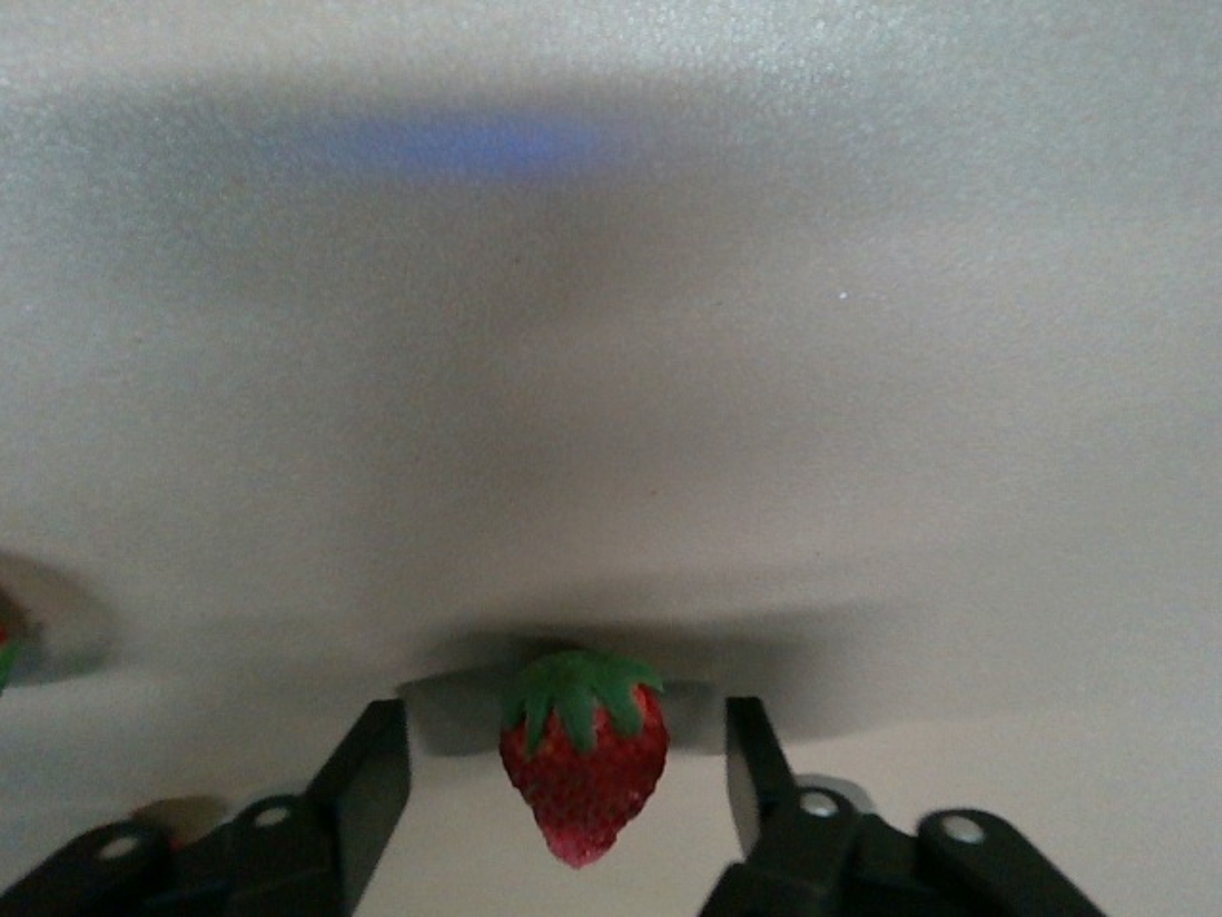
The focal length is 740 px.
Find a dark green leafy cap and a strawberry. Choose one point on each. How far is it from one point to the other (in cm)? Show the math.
Dark green leafy cap: pixel (566, 682), depth ≈ 13.7 cm
Strawberry: pixel (583, 730), depth ≈ 13.2 cm
Offset across the image ≈ 0.8 cm
Depth offset = 13.7 - 13.2 = 0.5 cm
Distance = sqrt(offset across the image^2 + depth offset^2) = sqrt(0.8^2 + 0.5^2) = 0.9 cm
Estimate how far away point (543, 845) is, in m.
0.17
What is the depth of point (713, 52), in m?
0.10
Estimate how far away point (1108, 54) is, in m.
0.10
